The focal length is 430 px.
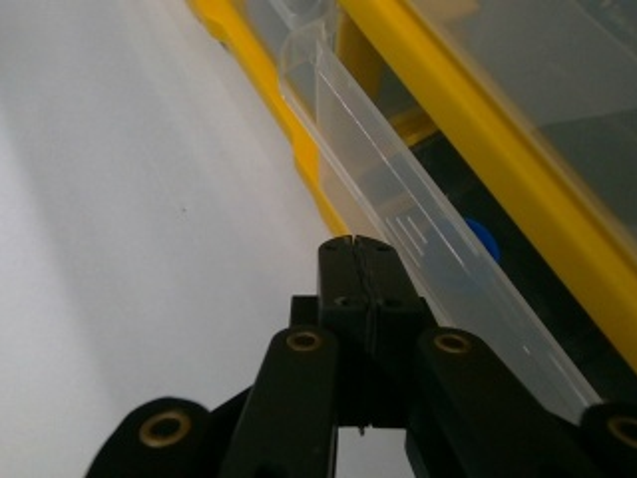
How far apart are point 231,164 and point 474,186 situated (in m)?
0.11

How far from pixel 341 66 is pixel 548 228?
6.1 cm

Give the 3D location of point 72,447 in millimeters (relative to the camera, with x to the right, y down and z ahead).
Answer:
(-98, 83, 168)

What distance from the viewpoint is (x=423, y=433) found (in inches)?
2.79

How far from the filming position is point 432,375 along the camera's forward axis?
6.5 centimetres

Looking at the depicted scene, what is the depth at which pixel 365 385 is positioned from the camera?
0.261 feet

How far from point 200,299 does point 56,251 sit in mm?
73

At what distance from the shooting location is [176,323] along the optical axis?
0.610ft

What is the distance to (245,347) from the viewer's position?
0.598 feet

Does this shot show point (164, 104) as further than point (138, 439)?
Yes

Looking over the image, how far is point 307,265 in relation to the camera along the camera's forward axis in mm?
195

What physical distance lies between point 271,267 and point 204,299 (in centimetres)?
3.3

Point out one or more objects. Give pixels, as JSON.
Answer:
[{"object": "clear drawer", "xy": [407, 214]}]

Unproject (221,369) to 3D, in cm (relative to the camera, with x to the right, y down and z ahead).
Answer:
(-4.0, 5.4, 17.9)

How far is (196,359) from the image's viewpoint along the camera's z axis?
180 millimetres

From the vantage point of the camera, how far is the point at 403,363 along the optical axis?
0.258 ft

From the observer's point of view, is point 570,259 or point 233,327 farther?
point 233,327
